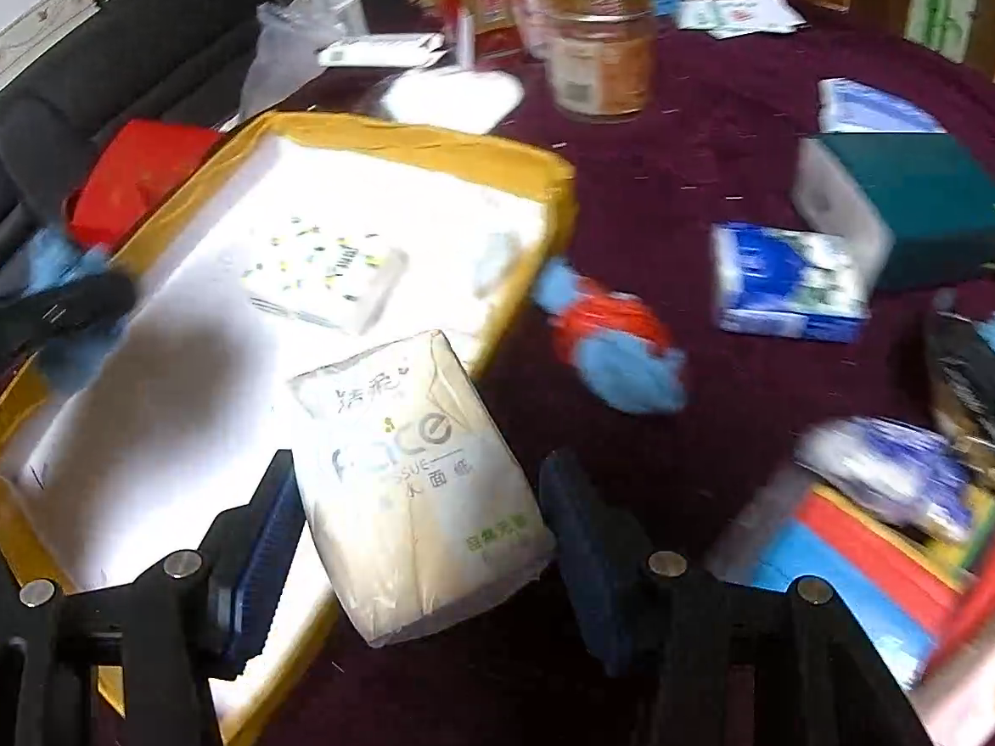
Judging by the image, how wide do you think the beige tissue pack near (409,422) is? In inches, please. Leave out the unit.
1.8
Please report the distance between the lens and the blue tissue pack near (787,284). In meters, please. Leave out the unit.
0.197
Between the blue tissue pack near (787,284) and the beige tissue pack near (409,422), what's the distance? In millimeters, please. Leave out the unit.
192
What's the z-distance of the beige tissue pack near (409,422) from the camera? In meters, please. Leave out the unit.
0.117
